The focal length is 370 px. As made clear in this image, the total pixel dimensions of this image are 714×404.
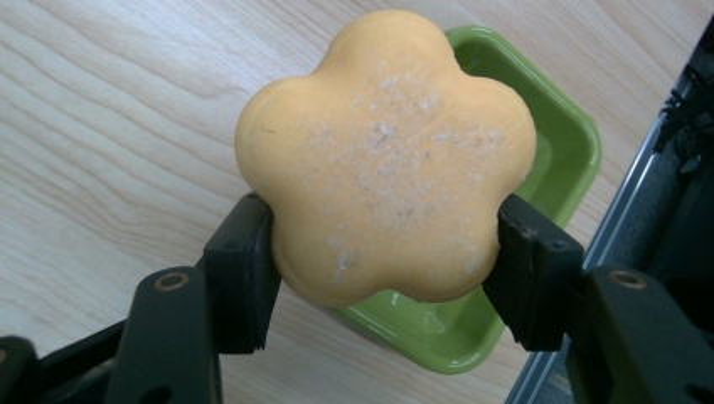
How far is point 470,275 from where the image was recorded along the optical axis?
0.249 feet

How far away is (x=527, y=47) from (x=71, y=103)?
209 mm

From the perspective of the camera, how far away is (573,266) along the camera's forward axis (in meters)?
0.068

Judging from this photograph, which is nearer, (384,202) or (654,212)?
(384,202)

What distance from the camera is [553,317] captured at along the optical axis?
7.1 cm

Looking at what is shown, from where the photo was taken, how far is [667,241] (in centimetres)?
97.3

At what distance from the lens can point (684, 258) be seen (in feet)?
3.018

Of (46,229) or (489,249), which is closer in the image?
(489,249)

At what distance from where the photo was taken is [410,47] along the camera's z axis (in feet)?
0.221

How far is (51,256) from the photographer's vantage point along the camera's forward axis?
146mm

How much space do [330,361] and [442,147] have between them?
0.448 ft

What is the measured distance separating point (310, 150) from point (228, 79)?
11.2 cm

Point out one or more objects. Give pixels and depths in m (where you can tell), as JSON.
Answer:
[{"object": "green dish", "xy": [539, 159]}, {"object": "orange flower-shaped soap", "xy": [388, 159], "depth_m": 0.070}]

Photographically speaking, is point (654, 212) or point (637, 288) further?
point (654, 212)

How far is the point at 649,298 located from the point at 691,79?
1358 millimetres

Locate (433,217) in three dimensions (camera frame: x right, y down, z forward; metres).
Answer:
(0.015, 0.003, 0.073)

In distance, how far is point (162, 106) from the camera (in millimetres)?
154

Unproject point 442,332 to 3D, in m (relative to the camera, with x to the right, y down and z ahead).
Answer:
(0.039, 0.060, 0.166)
